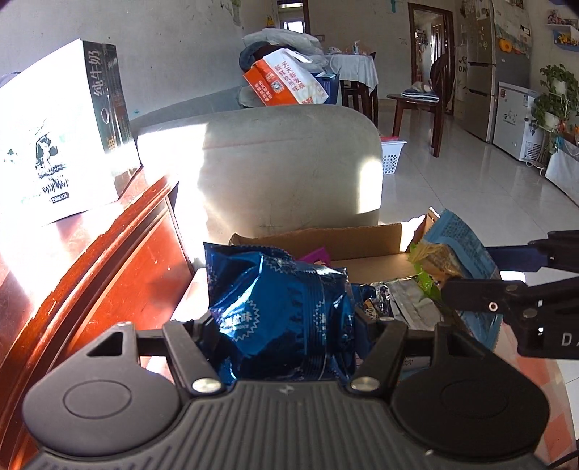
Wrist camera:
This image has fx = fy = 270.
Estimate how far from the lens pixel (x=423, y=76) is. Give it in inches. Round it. 137 inches
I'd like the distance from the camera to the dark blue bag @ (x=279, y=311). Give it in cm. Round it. 10 centimeters
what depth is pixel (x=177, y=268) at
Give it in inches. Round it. 15 inches
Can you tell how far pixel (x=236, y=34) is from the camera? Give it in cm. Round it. 145 centimeters
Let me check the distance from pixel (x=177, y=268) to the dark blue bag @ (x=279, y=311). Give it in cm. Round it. 33 centimeters
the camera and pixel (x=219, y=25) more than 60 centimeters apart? yes
